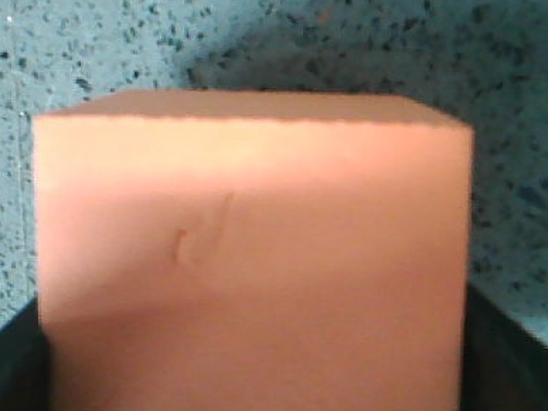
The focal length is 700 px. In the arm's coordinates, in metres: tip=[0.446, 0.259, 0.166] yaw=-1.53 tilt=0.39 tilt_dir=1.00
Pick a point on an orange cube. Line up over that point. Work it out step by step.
Orange cube: pixel (251, 292)
Spot straight below the gripper: (266, 326)
Error right in the image ≈ 0.005 m (measured parallel to the ground, though from here the point appears left of the landing spot)
Error up in the image ≈ 0.014 m
Image right, in the arm's axes = (cos(yaw), sin(yaw)) = (cos(-1.53), sin(-1.53)) = (0.041, -0.999)
Image up, in the arm's axes = (-sin(yaw), cos(yaw)) = (0.999, 0.041)
Move = error right × image right + error up × image up = 0.005 × (0.041, -0.999) + 0.014 × (0.999, 0.041) = (0.014, -0.004) m
New position = tip + move = (0.446, 0.259) + (0.014, -0.004) = (0.460, 0.255) m
Distance to move = √(0.014² + (-0.004)²) = 0.015 m
Lined up to begin with (within 0.02 m)? 0.015 < 0.02, so yes
